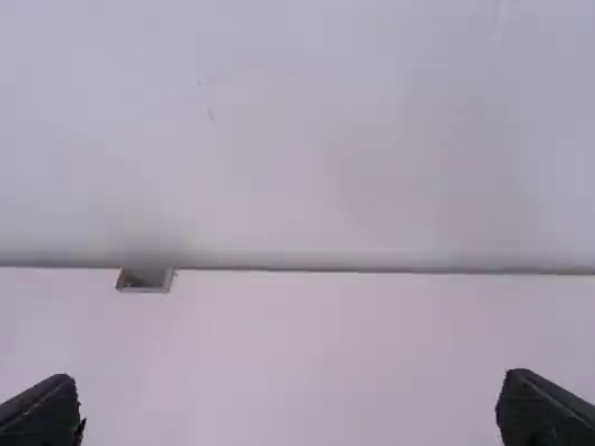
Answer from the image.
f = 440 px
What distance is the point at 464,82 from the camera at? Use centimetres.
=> About 33.8 centimetres from the camera.
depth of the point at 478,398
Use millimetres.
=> The camera is 398 millimetres from the point at 478,398.
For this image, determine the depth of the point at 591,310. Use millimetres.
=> Depth: 447 millimetres.
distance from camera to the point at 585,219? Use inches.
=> Around 17.1 inches.
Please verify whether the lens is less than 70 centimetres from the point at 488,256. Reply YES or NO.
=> YES
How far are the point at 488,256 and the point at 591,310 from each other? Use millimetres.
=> I get 109 millimetres.
